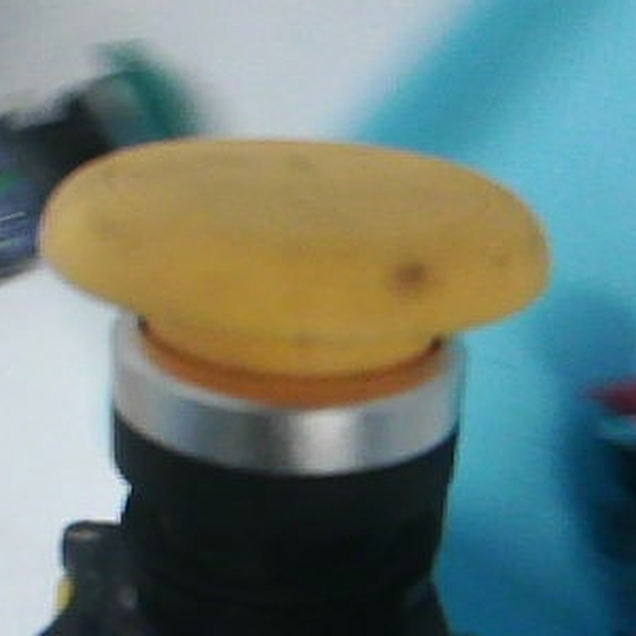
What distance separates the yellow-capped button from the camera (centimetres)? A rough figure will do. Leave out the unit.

7

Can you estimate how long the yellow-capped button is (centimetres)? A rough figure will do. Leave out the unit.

4

